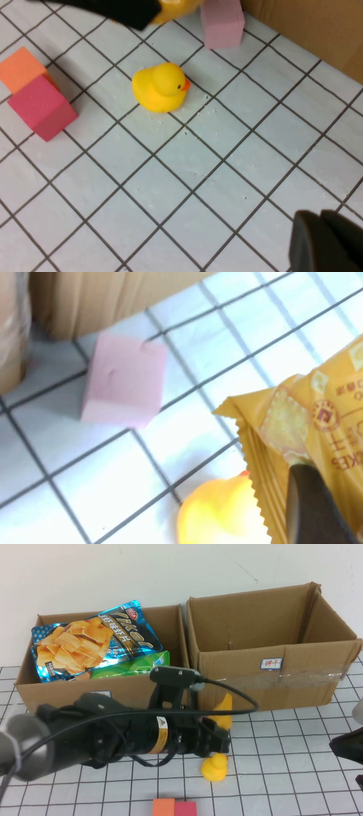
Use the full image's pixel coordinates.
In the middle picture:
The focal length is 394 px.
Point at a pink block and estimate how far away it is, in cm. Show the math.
Position in the image: (125, 381)
Endpoints: (87, 375), (162, 387)
Size in the image = sqrt((162 - 87)^2 + (387 - 375)^2) = 76 px
Actual size ≈ 3.7 cm
Depth = focal length * actual size / size in the image = 394 * 3.7 / 76 = 19.2 cm
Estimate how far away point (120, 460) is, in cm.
21.7
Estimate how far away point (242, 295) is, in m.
0.289
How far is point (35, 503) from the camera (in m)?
0.196
